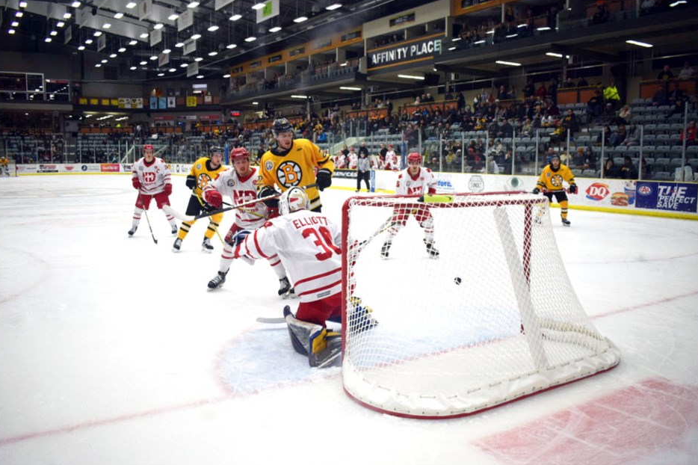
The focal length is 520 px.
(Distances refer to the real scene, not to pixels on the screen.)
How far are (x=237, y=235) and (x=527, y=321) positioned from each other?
199cm

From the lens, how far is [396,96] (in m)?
26.5

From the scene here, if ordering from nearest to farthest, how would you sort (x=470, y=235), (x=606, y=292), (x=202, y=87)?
(x=470, y=235) → (x=606, y=292) → (x=202, y=87)

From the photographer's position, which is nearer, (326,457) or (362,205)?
(326,457)

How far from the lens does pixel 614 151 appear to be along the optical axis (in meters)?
11.1

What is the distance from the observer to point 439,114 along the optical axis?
66.2ft

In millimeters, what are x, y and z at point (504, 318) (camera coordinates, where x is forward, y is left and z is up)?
(3677, -1099, -604)

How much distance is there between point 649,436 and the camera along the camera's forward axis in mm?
2273

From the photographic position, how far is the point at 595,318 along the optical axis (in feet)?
13.1

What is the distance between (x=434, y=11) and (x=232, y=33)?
13.8 meters

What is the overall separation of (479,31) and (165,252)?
15973 mm

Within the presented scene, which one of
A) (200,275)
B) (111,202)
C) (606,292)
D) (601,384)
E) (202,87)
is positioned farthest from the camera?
(202,87)

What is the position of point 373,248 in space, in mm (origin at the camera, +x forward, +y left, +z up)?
(6666, -311, -206)

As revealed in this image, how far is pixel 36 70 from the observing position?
37.7 metres

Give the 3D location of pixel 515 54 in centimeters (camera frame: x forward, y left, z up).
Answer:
(1784, -568, 609)

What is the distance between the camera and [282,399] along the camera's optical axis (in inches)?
104

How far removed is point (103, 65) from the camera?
40.2 meters

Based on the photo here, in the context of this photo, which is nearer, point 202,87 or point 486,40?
point 486,40

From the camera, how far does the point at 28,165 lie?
27.8 metres

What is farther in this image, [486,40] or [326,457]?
[486,40]

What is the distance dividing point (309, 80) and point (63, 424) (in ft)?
88.4

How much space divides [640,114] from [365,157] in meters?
7.36

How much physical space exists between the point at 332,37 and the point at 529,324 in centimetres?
2777
